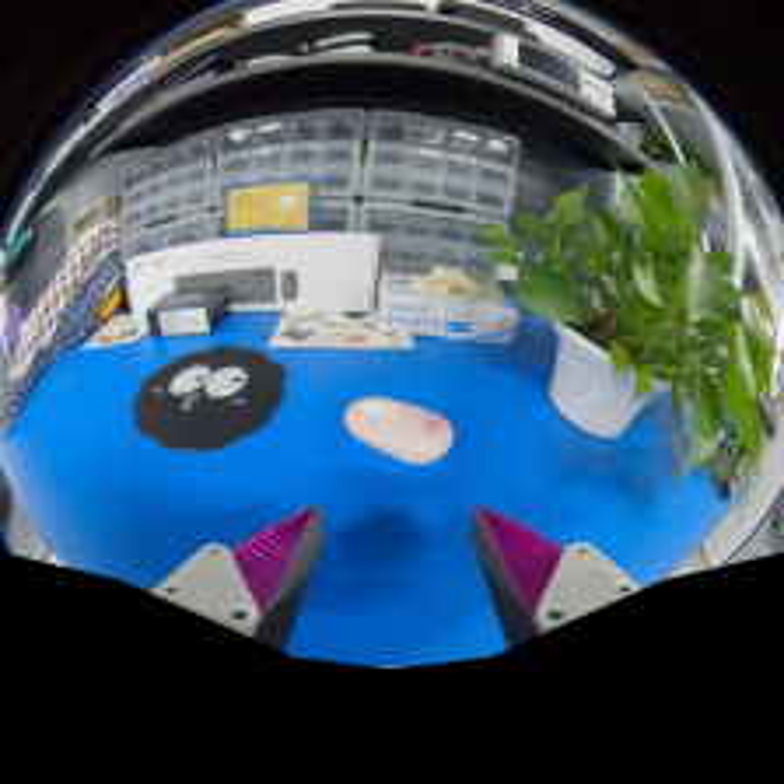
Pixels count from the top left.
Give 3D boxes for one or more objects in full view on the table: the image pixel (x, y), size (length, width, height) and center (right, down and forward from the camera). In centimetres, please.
1. pink computer mouse: [414, 435]; [9.6, 4.6, 2.9]; [0.5, 3.7, 27.7] cm

